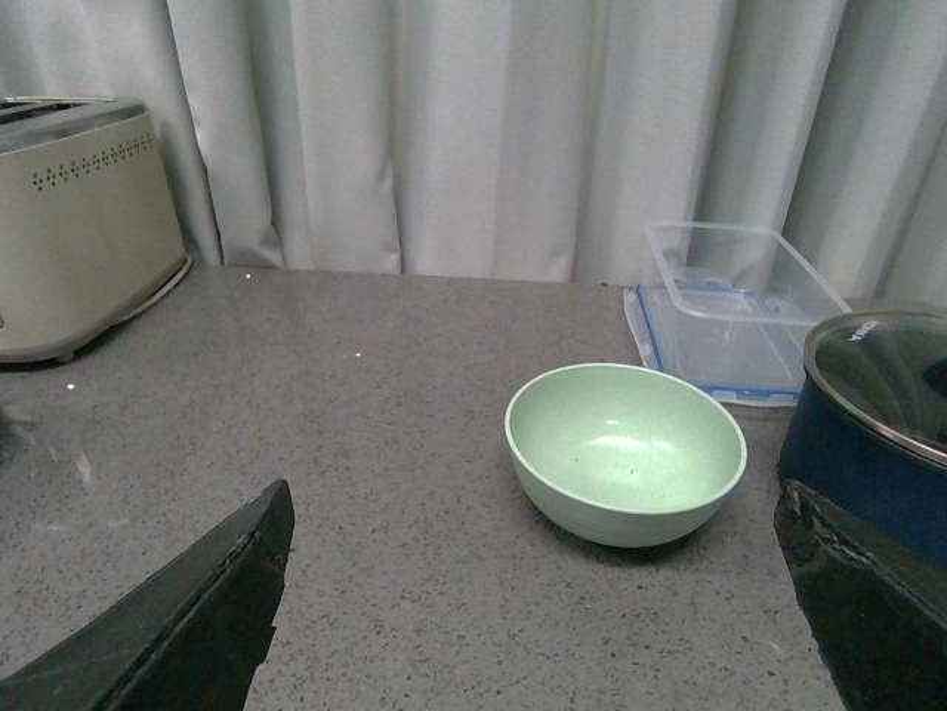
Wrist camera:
The lateral offset of the dark blue pot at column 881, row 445 from the gripper fingertips is 19.4cm to the right.
The lateral correction needed for the green bowl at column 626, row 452 is to the right.
Depth-wise, along the approach, the green bowl lies in front of the fingers by 23.5cm.
Only counting the approach direction, the dark blue pot is forward of the fingertip plane by 15.6cm.
